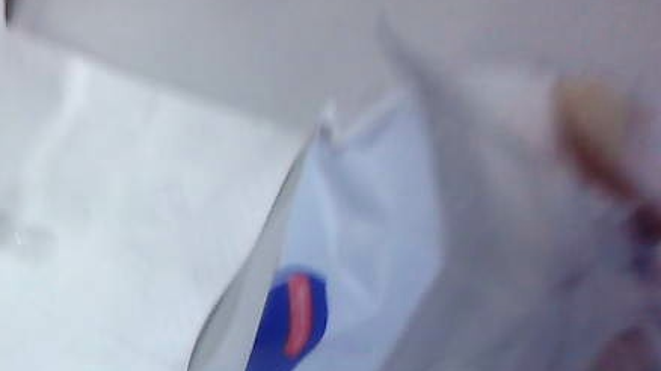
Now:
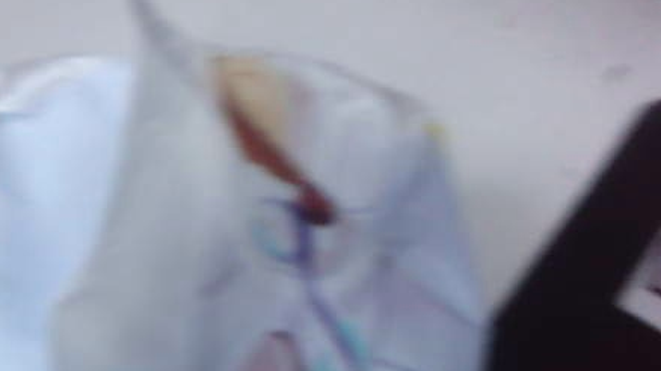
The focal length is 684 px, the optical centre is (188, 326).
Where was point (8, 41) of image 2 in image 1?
[330, 66]
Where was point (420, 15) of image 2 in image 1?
out of view
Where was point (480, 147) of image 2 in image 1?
out of view
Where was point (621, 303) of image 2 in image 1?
out of view
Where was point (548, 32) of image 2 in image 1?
out of view
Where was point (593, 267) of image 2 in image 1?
out of view
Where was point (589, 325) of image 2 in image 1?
out of view
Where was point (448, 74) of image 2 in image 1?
out of view
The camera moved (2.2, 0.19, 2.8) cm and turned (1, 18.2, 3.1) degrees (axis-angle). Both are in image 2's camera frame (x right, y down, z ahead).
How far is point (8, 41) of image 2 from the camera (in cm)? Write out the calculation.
Same point in image 1: (330, 66)
Lens distortion: small
Corrected for the turn = (330, 66) rotated by (-1, -18.2, -3.1) degrees = (97, 81)
Parallax in x = 97 - 8 = 89 px
Pixels from centre = 97 - 188 = -91 px
Depth = (focal length * move right - pixels from centre * move ahead) / parallax = (684 * 2.2 - (-91) * 2.8) / 89 = (1504.8 - (-254.8)) / 89 = 1759.6 / 89 = 19.8 cm
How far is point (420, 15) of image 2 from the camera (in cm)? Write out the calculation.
Same point in image 1: out of view, so can't triangulate
Estimated depth ~ 18.4 cm
